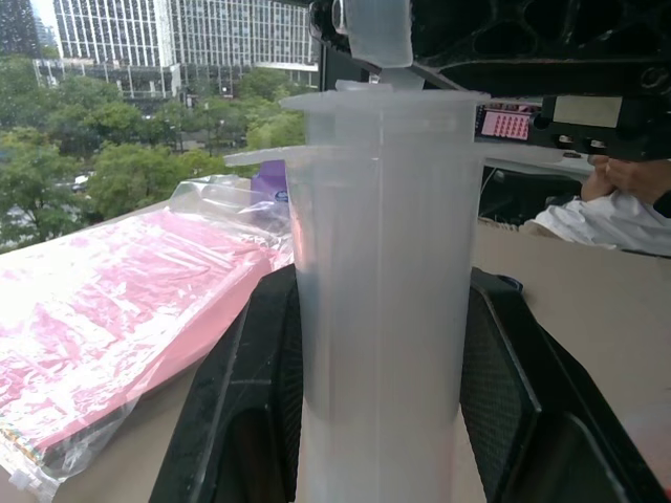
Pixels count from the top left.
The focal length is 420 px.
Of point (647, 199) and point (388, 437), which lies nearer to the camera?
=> Point (388, 437)
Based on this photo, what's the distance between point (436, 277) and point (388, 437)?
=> 3.5 cm
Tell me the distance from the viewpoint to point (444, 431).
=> 8.8 cm
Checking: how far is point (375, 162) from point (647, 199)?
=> 104.4 cm
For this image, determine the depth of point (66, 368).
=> 26.8 cm
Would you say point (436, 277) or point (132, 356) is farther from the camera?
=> Point (132, 356)
